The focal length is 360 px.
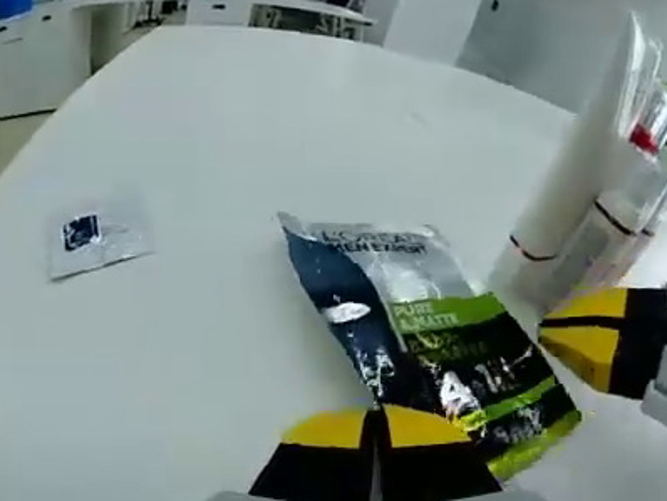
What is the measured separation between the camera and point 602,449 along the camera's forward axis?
5.84 inches

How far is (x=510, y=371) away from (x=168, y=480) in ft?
0.53

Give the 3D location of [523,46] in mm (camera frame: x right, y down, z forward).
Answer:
(1591, -1768, 2347)

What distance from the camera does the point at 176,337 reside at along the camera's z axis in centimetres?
17.5

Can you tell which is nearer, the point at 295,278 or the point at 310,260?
the point at 310,260

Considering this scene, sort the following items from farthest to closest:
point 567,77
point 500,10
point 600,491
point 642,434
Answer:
point 500,10 > point 567,77 > point 642,434 > point 600,491

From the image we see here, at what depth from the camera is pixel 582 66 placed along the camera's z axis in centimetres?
189.0

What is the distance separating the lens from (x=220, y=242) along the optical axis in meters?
0.25

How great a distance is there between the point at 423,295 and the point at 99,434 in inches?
6.56

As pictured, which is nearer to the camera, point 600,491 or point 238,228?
point 600,491

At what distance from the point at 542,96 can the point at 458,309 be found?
9.629 feet

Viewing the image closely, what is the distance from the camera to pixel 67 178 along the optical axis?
0.884 ft

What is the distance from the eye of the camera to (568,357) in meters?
0.12

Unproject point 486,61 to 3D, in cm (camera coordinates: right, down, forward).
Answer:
(139.3, -177.5, 273.7)

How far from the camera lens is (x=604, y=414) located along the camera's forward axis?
0.562 ft

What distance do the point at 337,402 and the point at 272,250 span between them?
4.85 inches

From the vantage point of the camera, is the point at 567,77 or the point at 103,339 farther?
the point at 567,77

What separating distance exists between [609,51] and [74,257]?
294.0 centimetres

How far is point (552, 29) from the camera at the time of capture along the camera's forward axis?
2.06 meters

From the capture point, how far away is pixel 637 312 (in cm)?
11.3

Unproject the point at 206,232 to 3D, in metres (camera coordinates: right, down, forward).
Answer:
(-0.095, -0.013, 0.253)

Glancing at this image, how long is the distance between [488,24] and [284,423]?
3674 millimetres

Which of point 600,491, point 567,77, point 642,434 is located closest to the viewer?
point 600,491
